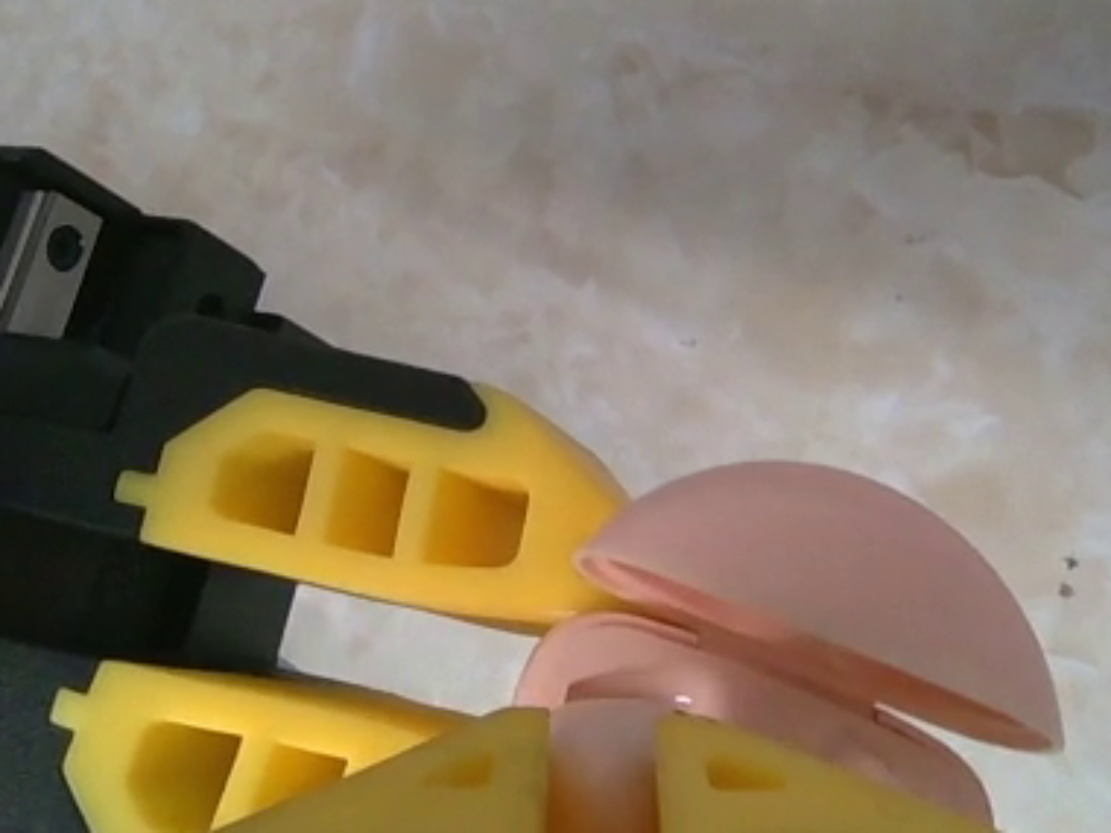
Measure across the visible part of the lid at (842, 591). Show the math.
Physical size ≈ 2.0 cm
Opposite edges: (805, 683), (885, 485)
Size in pixels = √((885 - 805)² + (683 - 485)²) = 214 px
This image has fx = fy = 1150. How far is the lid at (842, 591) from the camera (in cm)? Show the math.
Distance = focal length × physical size / size in pixels = 1150 × 2.0 / 214 = 10.7 cm
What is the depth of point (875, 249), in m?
0.38
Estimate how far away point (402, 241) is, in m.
0.46
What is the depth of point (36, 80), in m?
0.57
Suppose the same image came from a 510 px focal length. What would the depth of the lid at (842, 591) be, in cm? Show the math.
Distance = focal length × physical size / size in pixels = 510 × 2.0 / 214 = 4.8 cm
